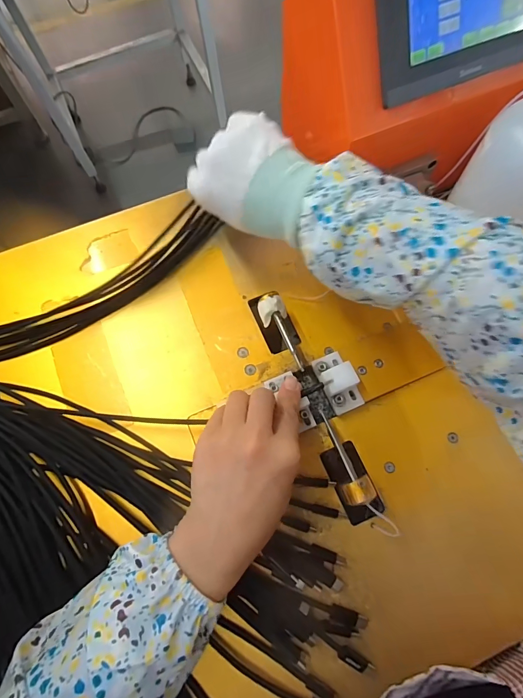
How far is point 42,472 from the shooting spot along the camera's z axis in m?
0.29

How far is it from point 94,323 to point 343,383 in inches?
9.22

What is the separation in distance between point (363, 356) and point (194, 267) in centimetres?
18.5

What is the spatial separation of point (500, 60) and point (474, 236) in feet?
0.55

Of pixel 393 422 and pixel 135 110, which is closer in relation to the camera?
pixel 393 422

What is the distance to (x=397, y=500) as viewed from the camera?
0.945 feet

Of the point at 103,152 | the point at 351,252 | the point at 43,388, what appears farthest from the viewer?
the point at 103,152

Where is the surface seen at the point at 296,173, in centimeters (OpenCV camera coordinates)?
(2.5, -12.5, 26.8)

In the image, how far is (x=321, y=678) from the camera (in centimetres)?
24.6

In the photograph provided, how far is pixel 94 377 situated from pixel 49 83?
1.47 meters

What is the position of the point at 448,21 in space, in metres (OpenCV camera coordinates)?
(0.126, -0.220, 0.255)

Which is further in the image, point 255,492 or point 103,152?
point 103,152

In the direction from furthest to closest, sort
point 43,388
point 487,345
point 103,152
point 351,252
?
point 103,152 → point 43,388 → point 351,252 → point 487,345

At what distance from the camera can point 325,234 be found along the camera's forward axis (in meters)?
0.25

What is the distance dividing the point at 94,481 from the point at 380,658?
0.24 m

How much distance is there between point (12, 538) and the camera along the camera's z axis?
27.0 centimetres

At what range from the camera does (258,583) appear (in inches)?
10.52

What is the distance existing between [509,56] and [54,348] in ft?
1.42

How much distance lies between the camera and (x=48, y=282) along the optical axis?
1.201ft

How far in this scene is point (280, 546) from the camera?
0.27 meters

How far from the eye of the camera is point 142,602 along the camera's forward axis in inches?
8.17

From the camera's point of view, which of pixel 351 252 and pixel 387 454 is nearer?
pixel 351 252

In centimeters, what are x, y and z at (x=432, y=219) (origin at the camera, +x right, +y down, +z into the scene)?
(10.2, -7.7, 22.2)
